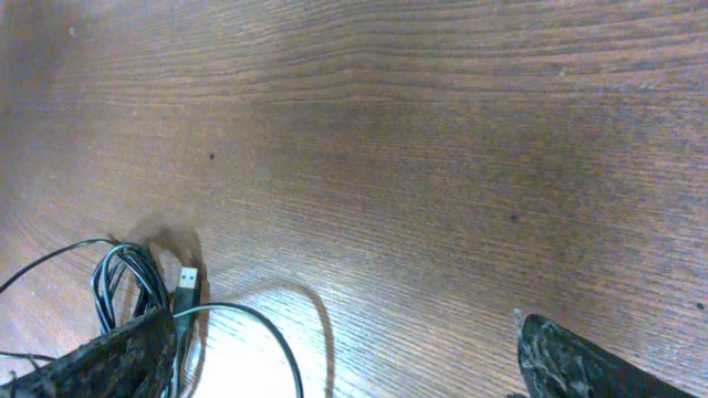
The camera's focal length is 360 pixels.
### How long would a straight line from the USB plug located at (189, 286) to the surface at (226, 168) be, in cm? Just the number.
8

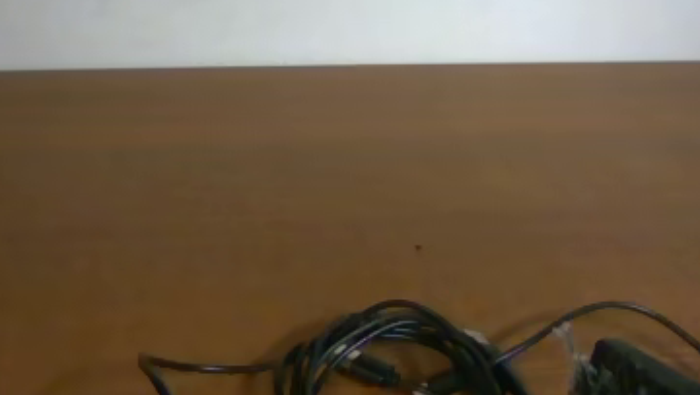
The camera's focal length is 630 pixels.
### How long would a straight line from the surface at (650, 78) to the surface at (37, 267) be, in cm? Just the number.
60

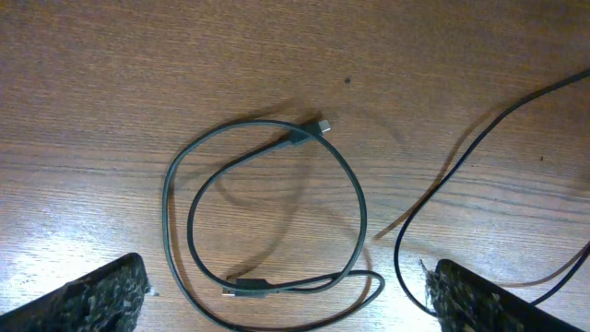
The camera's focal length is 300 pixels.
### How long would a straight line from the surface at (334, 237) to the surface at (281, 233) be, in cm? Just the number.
4

